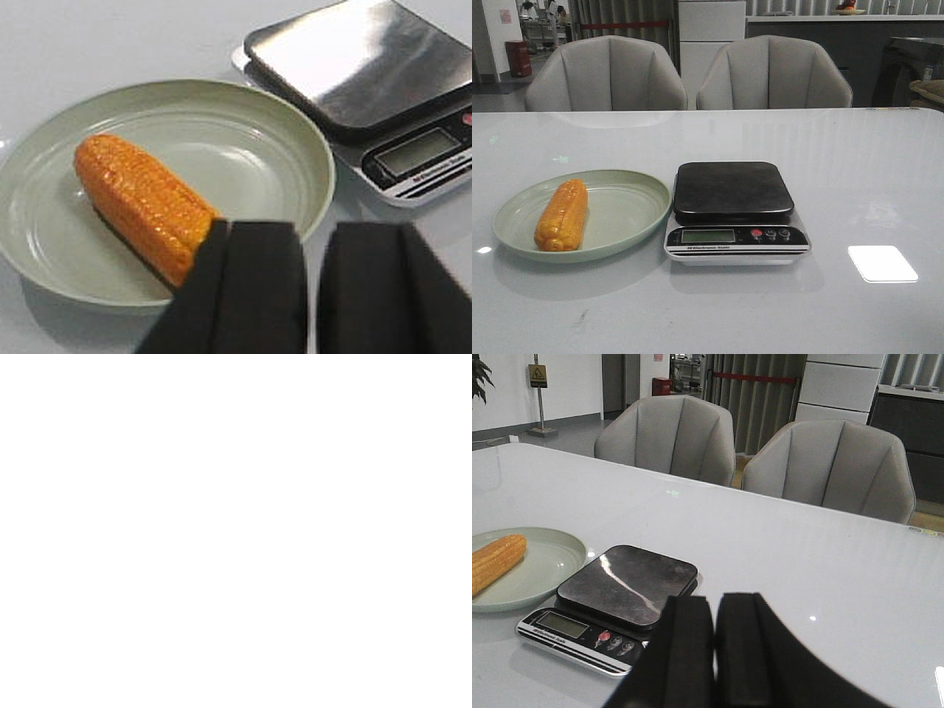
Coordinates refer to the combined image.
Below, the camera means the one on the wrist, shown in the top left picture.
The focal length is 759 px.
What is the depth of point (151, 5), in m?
0.677
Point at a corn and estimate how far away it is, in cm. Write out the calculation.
Position in the image: (145, 207)
Edge pixels: (115, 232), (171, 170)
Size in pixels = √((171 − 115)² + (232 − 170)²) = 84 px
Actual size ≈ 4.4 cm
Depth = focal length × actual size / size in pixels = 759 × 4.4 / 84 = 39.8 cm
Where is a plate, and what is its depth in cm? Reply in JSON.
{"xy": [268, 149], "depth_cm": 49.1}
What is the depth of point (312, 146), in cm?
47.1
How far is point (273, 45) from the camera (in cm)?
54.4
